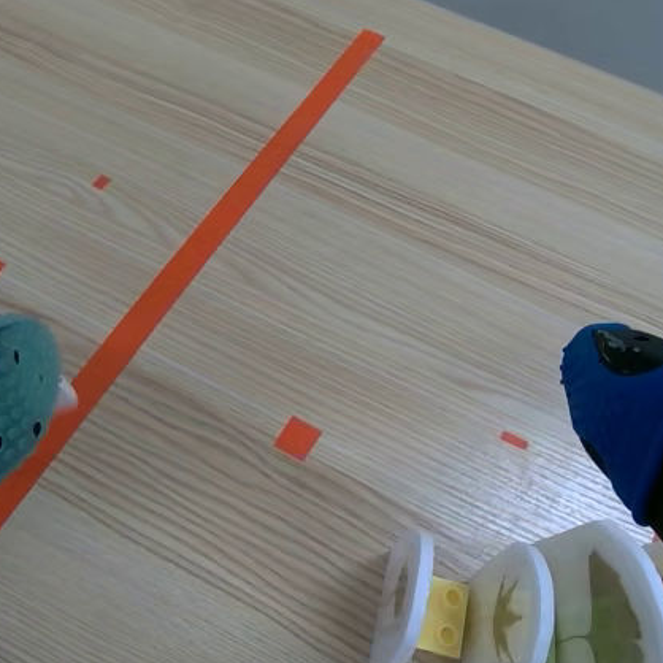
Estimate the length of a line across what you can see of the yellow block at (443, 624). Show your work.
Actual span ≈ 3.4 cm
Edge pixels: (437, 653), (454, 580)
Span in pixels = sqrt((454 - 437)^2 + (653 - 580)^2) = 75 px
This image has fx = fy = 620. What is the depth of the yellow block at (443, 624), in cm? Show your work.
Distance = focal length * actual span / span in pixels = 620 * 3.4 / 75 = 28.1 cm
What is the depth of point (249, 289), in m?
0.380
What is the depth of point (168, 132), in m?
0.433
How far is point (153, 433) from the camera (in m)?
0.332
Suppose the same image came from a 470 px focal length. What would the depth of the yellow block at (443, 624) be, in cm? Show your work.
Distance = focal length * actual span / span in pixels = 470 * 3.4 / 75 = 21.3 cm
